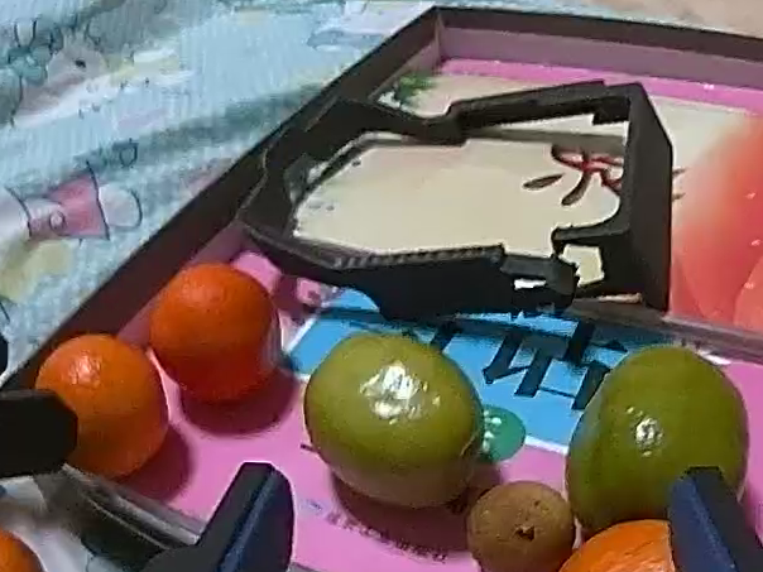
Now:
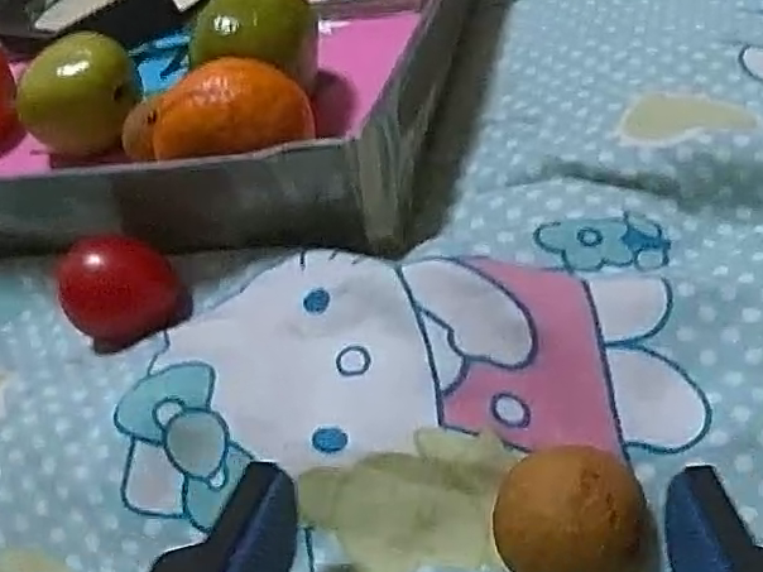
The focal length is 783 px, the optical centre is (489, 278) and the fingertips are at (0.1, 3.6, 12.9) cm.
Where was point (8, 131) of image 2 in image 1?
[266, 393]
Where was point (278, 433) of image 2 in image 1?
out of view
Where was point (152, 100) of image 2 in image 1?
[519, 487]
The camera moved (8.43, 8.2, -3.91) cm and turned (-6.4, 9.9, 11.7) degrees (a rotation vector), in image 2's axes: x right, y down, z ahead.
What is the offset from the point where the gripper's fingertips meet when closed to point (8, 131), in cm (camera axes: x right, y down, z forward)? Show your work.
In image 1: (266, 393)
Lens distortion: too large to triangulate
Estimated depth ~ 25.1 cm
Right of the camera ~ -18.2 cm
Down from the camera ~ -5.6 cm
From the fingertips = (right, down, depth) - fingertips = (-18.2, -5.6, 25.1) - (0.1, 3.6, 12.9) = (-18.3, -9.2, 12.2) cm
Would closing now pinch that exact spot? no
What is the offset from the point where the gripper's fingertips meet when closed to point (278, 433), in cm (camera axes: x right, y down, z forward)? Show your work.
In image 1: out of view, so can't triangulate
Estimated depth ~ 14.5 cm
Right of the camera ~ -4.1 cm
Down from the camera ~ 3.0 cm
From the fingertips = (right, down, depth) - fingertips = (-4.1, 3.0, 14.5) - (0.1, 3.6, 12.9) = (-4.2, -0.6, 1.6) cm
Would closing now pinch that exact spot? no
